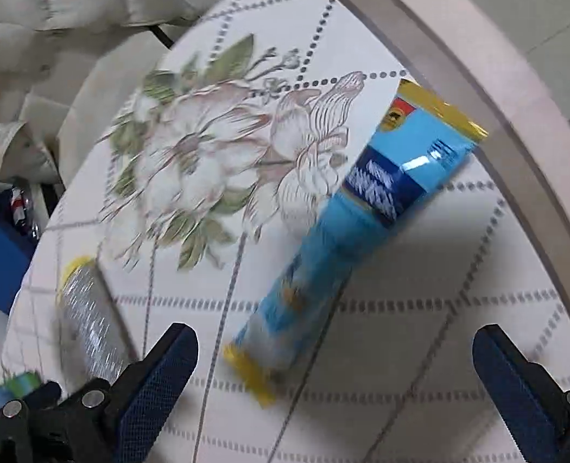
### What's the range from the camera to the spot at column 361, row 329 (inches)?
6.5 in

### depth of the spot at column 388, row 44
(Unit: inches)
5.5 in

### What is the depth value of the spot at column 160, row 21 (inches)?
21.2 in

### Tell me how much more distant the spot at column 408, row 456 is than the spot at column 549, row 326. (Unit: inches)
1.4 in

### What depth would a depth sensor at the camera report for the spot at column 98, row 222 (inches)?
8.7 in

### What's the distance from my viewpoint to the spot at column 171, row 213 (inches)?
7.7 in

